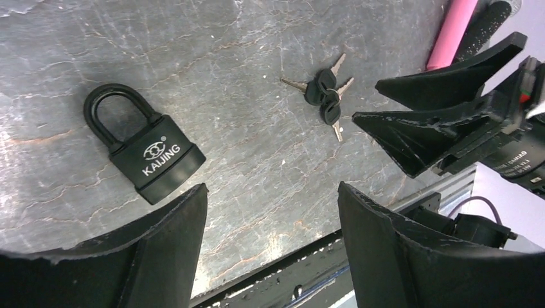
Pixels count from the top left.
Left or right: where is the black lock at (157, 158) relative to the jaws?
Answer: left
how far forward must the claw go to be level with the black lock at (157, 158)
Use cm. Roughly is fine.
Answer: about 5cm
